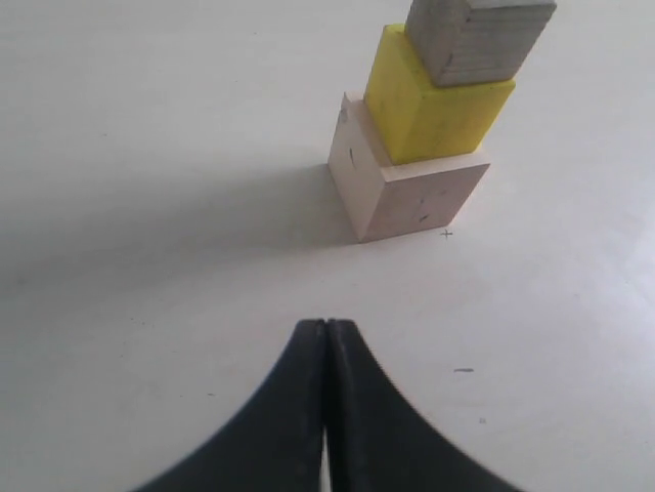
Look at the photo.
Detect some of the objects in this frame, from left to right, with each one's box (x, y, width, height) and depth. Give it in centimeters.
1. light pink wooden block: [329, 92, 160, 150], 33.0 cm
2. yellow block: [364, 25, 151, 139], 28.9 cm
3. gray wooden block: [406, 0, 150, 87], 25.0 cm

